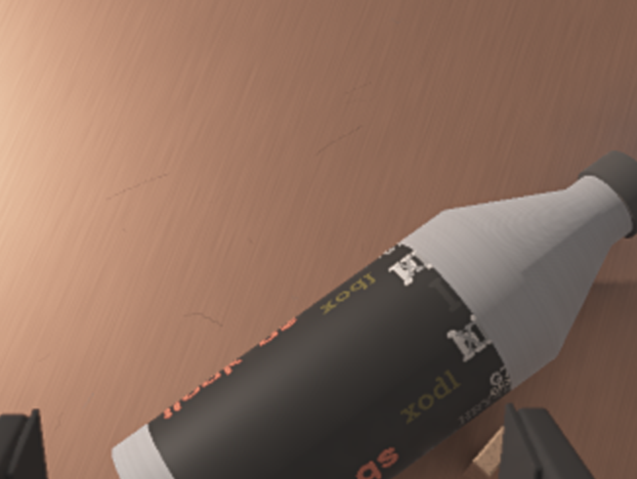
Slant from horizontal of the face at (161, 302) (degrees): 0
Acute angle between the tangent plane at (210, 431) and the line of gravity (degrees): 69
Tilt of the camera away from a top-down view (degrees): 20
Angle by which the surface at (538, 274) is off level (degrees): 32
